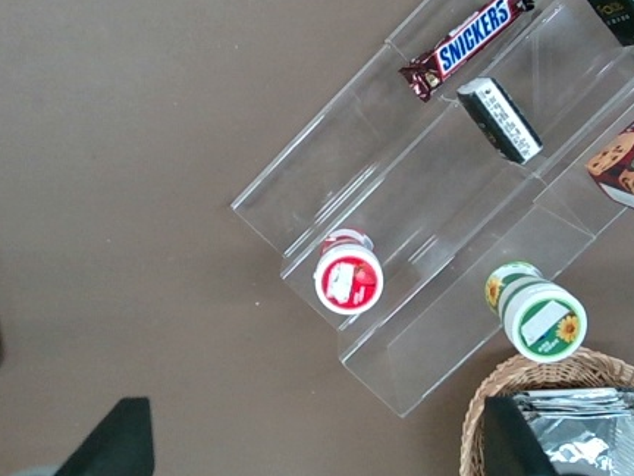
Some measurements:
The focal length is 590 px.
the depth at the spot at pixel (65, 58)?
585 millimetres
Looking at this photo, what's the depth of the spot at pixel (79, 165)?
610 millimetres
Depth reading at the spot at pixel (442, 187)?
598 millimetres
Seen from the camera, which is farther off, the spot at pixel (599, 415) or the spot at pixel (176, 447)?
the spot at pixel (176, 447)
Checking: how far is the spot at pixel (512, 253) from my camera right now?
511 millimetres
